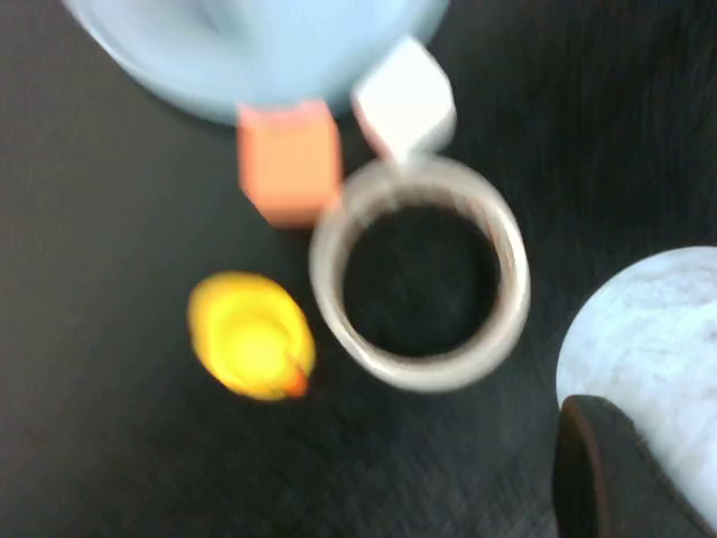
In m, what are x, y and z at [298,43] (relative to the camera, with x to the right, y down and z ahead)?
(-0.031, -0.116, 0.343)

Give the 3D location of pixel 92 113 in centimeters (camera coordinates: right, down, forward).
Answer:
(-13.2, -7.9, 33.8)

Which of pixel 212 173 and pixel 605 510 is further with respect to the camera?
pixel 212 173

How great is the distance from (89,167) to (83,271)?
5.1 centimetres

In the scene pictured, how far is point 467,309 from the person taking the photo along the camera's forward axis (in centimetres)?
31.6

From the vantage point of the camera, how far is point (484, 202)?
310 mm

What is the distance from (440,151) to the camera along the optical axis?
1.088 feet

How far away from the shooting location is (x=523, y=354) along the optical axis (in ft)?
1.025

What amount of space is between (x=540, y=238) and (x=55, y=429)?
242 millimetres

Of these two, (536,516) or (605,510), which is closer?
(605,510)

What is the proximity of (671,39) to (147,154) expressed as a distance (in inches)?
10.39

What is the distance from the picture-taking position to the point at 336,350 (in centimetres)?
31.5

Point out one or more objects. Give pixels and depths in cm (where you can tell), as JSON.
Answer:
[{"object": "tape roll", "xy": [420, 287], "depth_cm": 32.0}, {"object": "cup", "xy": [655, 337]}, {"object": "orange block", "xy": [288, 161], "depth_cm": 30.0}, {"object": "yellow duck", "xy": [252, 337], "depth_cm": 29.7}]

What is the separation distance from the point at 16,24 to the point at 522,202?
0.872ft

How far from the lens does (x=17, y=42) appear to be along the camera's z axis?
0.341 meters

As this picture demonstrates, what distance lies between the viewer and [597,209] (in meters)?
0.325

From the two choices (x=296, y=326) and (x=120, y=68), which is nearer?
(x=296, y=326)

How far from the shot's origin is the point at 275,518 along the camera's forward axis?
0.997 ft
